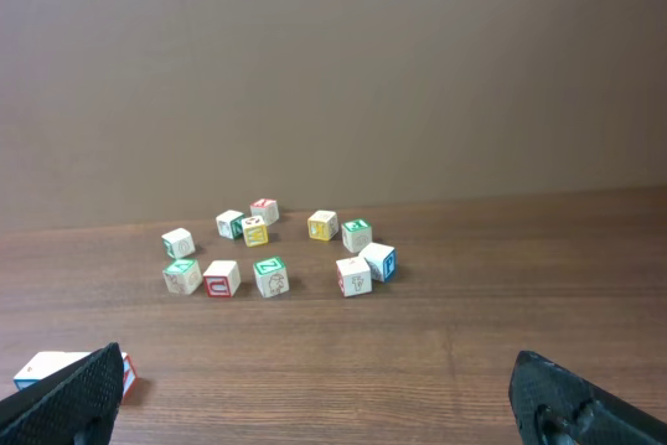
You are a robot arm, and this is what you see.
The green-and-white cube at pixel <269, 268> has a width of 3.5 cm.
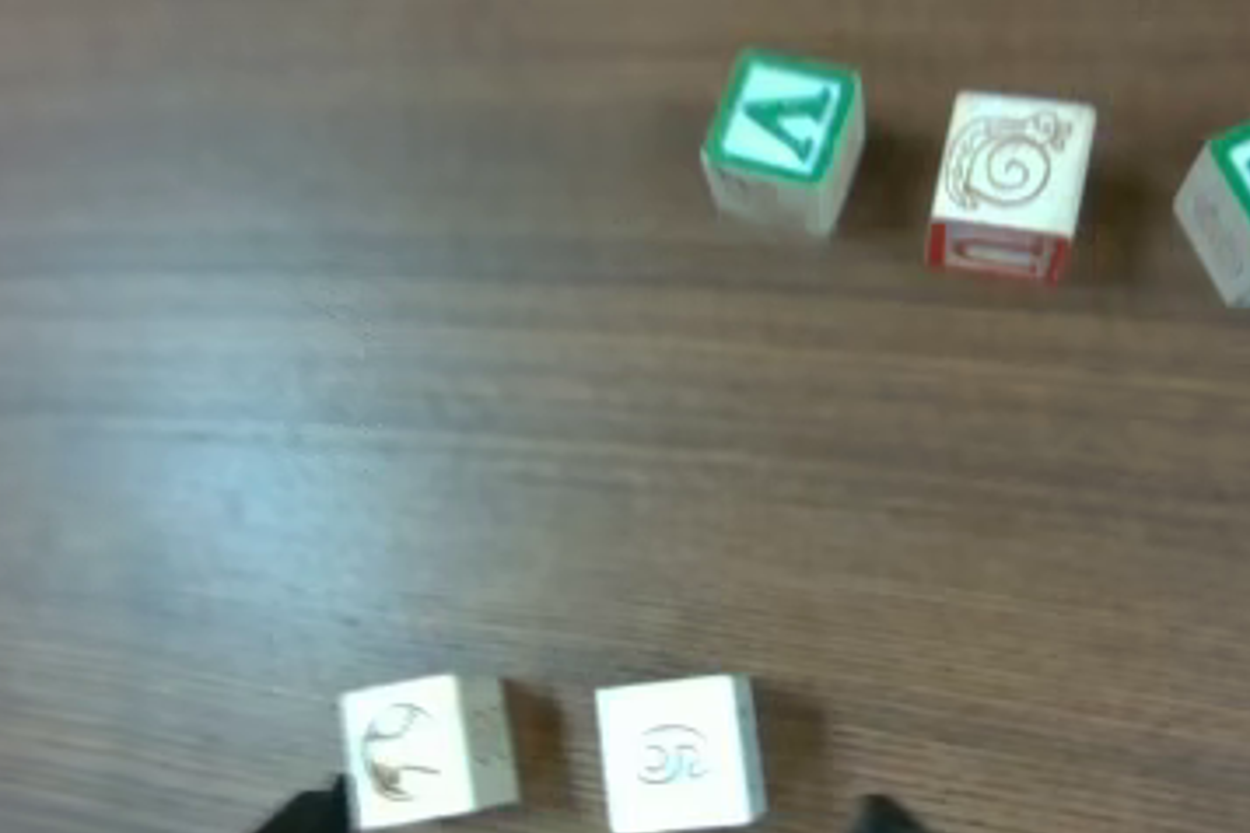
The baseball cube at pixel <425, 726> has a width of 3.8 cm.
